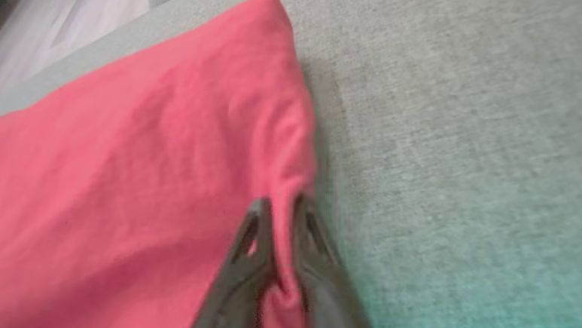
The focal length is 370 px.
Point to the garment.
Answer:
(82, 217)

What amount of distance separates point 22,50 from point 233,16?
204.6 centimetres

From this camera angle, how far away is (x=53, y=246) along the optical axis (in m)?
0.100

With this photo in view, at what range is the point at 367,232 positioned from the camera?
0.330 feet

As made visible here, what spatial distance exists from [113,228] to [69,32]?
1777 millimetres

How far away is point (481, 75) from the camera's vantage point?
112 millimetres

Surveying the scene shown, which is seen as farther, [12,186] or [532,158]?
[12,186]

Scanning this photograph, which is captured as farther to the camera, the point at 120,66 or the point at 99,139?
the point at 120,66

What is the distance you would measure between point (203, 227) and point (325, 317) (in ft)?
0.148

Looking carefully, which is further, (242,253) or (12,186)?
(12,186)

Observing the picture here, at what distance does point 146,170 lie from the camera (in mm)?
105

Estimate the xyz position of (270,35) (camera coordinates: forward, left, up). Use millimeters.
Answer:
(120, 7, 41)

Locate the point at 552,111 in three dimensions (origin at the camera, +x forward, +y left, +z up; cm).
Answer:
(9.8, -6.7, 1.3)

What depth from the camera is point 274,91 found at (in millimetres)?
109

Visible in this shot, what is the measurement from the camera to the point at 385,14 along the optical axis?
0.475 ft

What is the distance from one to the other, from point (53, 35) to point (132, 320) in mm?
1929

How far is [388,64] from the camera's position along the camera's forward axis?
0.129m

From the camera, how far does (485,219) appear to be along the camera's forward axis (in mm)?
91
